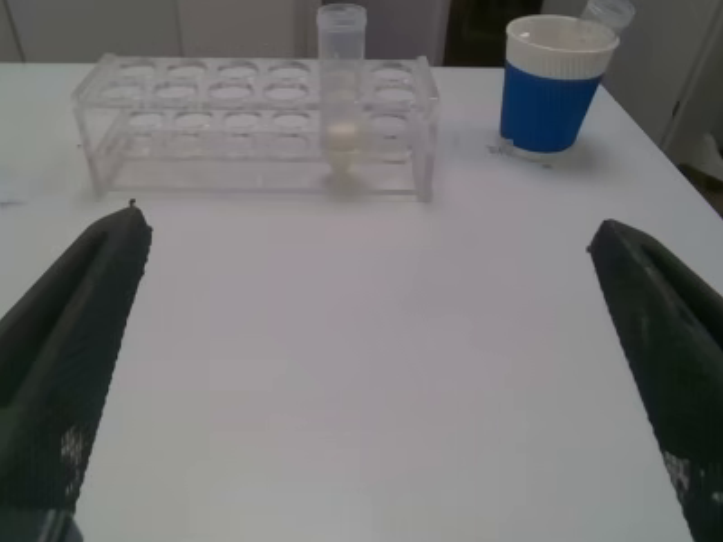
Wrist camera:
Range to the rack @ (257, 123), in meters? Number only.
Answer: 0.39
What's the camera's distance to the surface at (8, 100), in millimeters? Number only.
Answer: 516
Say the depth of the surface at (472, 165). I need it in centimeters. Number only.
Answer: 46
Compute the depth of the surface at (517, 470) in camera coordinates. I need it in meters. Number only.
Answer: 0.26
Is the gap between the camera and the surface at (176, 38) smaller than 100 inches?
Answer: yes
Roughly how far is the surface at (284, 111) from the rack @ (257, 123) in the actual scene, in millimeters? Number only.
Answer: 21
